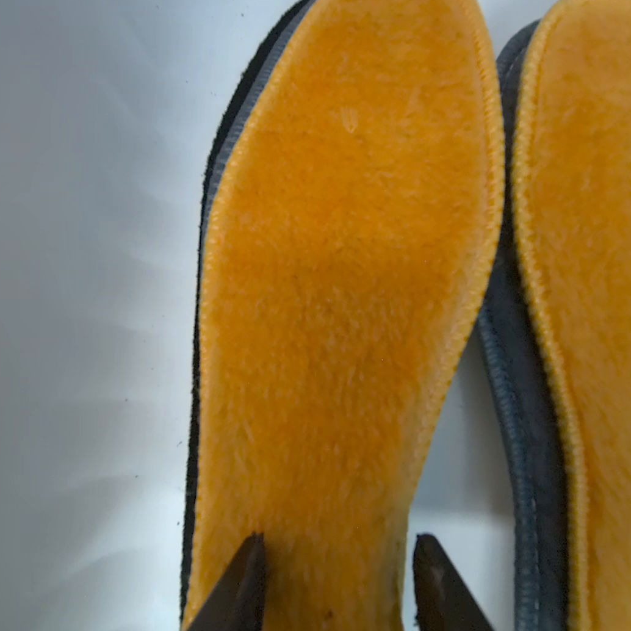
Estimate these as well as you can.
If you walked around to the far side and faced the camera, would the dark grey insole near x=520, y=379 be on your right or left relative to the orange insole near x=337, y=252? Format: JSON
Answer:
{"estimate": "left"}
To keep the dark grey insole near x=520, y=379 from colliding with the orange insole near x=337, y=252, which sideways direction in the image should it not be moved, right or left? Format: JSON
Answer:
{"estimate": "left"}
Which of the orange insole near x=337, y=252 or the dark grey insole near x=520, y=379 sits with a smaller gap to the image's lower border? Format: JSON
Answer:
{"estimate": "the dark grey insole"}
